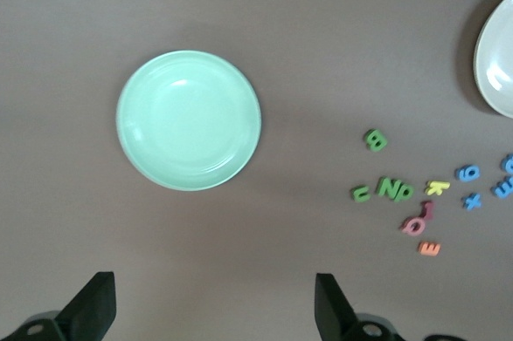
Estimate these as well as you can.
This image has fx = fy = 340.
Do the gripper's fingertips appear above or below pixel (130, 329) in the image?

above

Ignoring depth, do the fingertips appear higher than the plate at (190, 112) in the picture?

no

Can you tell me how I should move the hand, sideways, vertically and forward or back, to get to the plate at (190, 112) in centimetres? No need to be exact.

6 centimeters left, 11 centimeters up, 34 centimeters forward

